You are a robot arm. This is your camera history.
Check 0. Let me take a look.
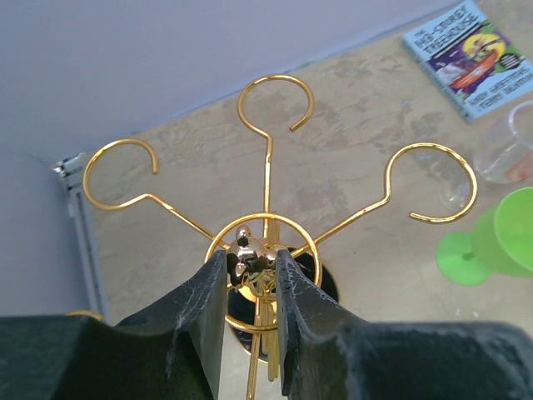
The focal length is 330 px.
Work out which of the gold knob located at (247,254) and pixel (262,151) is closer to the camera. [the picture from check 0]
The gold knob located at (247,254)

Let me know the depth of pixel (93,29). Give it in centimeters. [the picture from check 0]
40.9cm

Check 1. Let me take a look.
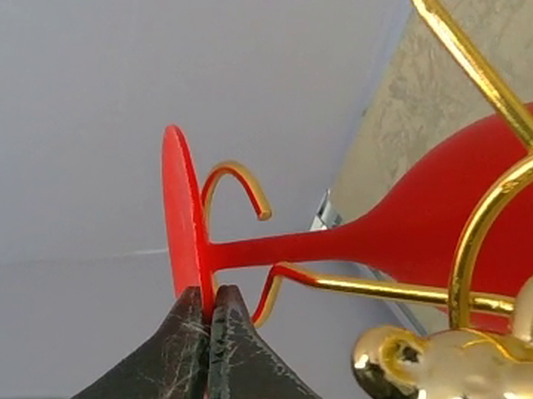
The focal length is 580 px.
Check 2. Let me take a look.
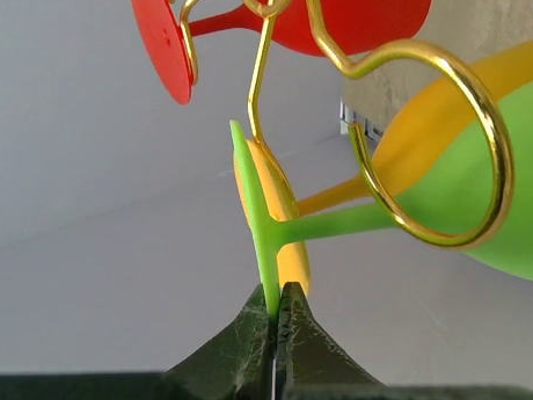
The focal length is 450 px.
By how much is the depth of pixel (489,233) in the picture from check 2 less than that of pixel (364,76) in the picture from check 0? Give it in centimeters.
46.8cm

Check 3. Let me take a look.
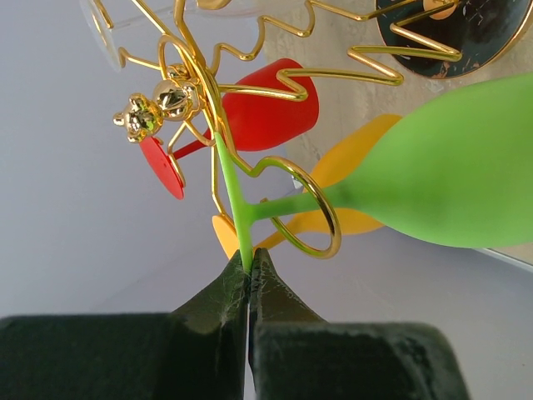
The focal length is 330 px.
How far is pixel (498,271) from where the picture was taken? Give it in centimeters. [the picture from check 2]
46.6cm

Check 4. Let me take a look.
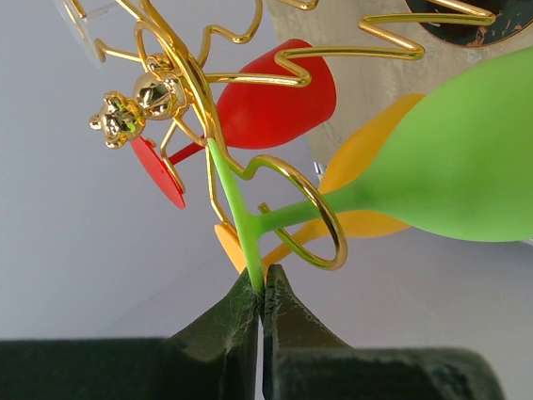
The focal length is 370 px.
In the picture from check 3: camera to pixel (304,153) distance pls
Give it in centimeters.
66.1cm

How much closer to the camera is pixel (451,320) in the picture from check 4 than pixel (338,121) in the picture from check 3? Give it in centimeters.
12.3cm

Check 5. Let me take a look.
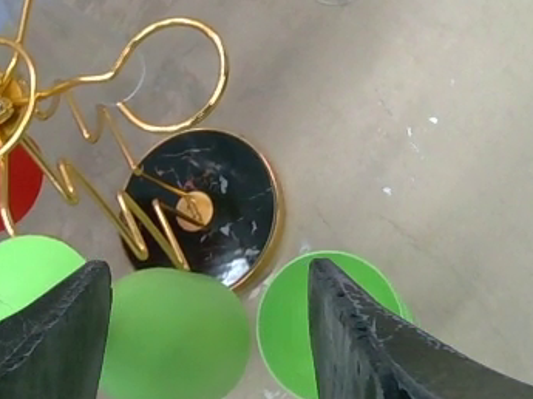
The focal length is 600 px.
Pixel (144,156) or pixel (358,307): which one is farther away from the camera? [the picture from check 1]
Pixel (358,307)

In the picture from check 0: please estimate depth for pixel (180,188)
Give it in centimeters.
53.3cm

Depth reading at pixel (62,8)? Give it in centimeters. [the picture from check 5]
65.7cm

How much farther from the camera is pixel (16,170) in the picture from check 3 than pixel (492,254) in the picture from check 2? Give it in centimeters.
32.8cm

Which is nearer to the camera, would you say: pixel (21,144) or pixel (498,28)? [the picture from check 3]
Pixel (498,28)

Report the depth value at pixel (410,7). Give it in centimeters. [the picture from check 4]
36.0cm

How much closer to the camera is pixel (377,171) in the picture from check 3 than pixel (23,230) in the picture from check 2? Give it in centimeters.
43.2cm

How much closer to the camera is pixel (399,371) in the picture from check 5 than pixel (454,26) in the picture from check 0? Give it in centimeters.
47.2cm

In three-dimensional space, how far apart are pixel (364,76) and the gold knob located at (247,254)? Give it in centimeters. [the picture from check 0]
51.4cm

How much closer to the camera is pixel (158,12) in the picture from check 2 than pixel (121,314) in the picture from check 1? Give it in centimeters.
27.1cm

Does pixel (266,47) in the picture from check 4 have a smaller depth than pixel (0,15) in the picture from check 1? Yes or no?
No

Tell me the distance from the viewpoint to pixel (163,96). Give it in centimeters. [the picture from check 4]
18.4cm

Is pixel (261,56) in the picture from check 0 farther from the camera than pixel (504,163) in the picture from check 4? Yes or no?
Yes

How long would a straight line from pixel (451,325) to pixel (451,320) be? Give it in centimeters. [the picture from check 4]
0.7cm

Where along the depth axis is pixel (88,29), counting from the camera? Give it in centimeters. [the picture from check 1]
41.6cm

